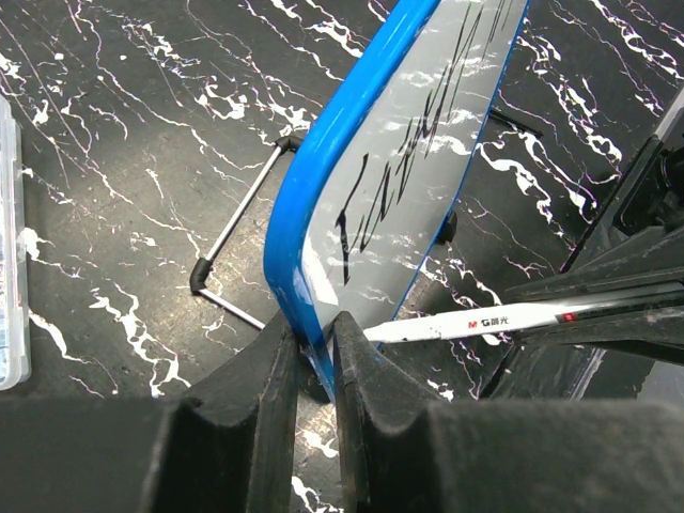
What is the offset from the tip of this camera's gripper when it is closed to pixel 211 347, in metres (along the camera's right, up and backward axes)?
(-0.089, -0.049, -0.193)

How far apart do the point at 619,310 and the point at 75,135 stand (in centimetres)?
37.6

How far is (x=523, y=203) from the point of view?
45.1cm

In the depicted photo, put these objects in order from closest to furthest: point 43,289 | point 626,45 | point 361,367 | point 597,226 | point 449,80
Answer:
point 361,367 < point 449,80 < point 43,289 < point 597,226 < point 626,45

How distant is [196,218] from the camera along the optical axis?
1.187 ft

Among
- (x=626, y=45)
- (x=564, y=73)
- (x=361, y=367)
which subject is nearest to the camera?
(x=361, y=367)

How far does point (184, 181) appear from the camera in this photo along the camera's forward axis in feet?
1.203

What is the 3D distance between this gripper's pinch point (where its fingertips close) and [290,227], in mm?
75

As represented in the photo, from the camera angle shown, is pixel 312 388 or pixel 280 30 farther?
pixel 280 30

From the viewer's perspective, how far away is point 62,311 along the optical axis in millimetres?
319

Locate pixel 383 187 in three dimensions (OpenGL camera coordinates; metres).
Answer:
(0.010, 0.018, -0.119)

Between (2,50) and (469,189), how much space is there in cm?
41.0

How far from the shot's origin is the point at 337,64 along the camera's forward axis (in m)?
0.433

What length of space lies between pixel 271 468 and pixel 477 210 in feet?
1.293

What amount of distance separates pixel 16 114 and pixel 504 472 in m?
0.425

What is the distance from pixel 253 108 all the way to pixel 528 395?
0.346 m

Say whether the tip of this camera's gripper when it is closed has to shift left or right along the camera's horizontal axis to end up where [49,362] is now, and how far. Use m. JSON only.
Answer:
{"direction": "left", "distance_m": 0.195}

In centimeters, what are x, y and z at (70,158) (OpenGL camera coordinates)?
(-21.0, 7.6, -34.6)

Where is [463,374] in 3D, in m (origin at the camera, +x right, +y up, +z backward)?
(0.102, -0.100, -0.393)

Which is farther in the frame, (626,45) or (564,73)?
(626,45)

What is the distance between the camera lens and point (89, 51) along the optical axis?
0.370 m

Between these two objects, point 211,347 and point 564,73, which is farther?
point 564,73

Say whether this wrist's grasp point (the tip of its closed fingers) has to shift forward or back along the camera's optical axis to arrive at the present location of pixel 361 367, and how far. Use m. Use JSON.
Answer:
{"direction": "back", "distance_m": 0.056}

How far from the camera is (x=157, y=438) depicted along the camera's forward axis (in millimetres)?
33

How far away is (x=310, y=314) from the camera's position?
11.1 cm

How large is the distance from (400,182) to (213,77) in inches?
12.51

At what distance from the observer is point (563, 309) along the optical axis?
0.573ft
